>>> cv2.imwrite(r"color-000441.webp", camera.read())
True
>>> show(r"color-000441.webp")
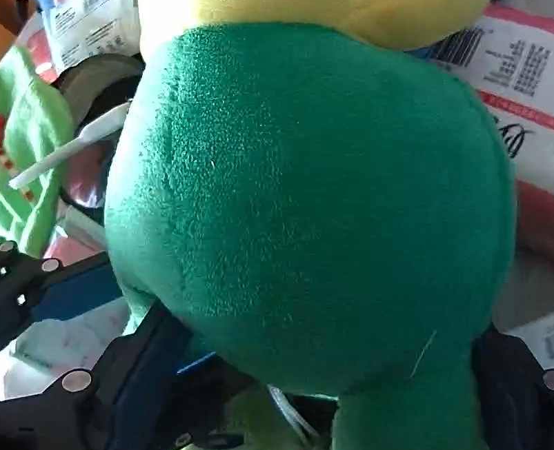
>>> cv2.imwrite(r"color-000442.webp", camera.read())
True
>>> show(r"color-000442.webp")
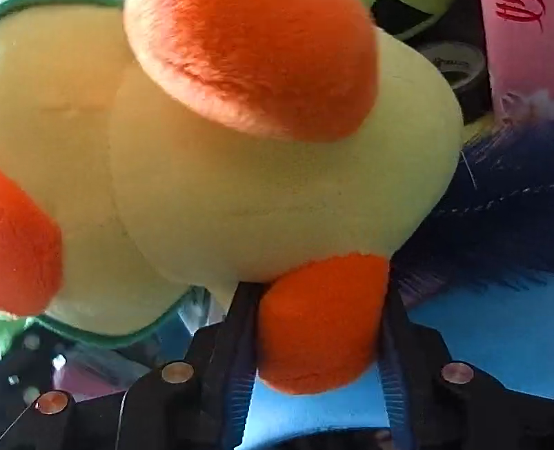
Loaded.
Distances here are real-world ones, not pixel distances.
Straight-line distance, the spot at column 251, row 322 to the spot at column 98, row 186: 4.8 centimetres.
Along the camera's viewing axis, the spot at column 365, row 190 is 9.9 centimetres out.
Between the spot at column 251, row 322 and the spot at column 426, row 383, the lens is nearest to the spot at column 426, row 383.
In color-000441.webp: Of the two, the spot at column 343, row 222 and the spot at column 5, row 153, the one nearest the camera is the spot at column 343, row 222.
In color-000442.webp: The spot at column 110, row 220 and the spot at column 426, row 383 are 7.8 centimetres apart.
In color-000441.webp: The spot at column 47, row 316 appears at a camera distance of 13.3 centimetres.
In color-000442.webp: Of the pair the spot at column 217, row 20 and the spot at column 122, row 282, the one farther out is the spot at column 122, row 282.
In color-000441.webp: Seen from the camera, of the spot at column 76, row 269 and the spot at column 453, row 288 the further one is the spot at column 76, row 269.
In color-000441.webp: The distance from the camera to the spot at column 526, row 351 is 8.2 centimetres.
